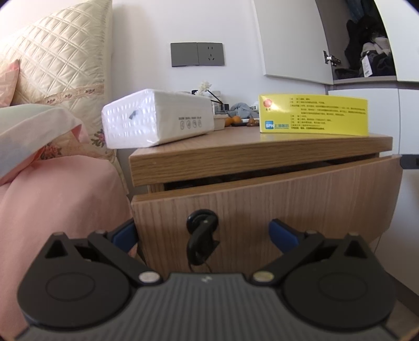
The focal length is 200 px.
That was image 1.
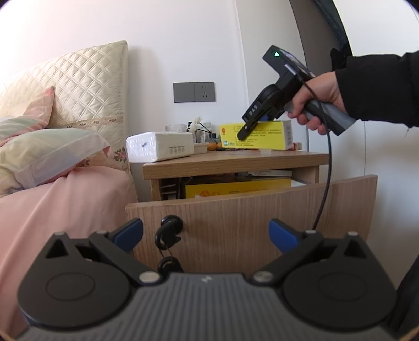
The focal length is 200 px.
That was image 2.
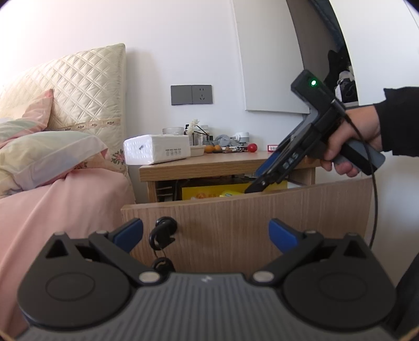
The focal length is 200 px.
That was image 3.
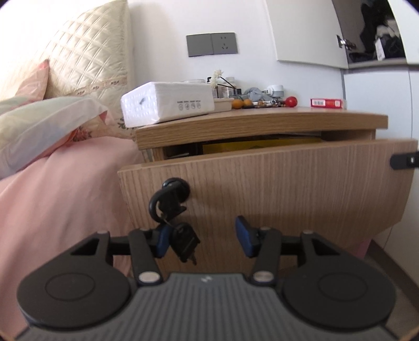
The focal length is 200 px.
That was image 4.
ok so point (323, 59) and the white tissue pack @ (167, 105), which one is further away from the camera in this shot point (323, 59)
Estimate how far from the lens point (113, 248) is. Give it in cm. 8.9
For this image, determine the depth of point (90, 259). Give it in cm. 6.2
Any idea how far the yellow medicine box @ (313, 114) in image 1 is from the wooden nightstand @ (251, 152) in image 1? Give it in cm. 12.8
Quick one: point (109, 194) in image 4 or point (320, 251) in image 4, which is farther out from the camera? point (109, 194) in image 4
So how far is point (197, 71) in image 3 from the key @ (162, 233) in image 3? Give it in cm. 74.0
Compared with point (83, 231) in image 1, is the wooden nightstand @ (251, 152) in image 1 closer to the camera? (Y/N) Y
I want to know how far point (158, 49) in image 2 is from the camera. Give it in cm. 67.5
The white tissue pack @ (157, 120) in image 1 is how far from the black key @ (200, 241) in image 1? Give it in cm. 11.8
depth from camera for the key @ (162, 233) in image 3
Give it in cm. 17.4
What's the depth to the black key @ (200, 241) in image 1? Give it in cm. 11.0
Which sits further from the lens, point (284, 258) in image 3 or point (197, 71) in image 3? point (197, 71) in image 3
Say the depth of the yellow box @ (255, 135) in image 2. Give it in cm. 35.0
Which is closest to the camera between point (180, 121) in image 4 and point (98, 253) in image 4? point (98, 253) in image 4
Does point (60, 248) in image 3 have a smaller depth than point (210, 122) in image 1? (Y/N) Y
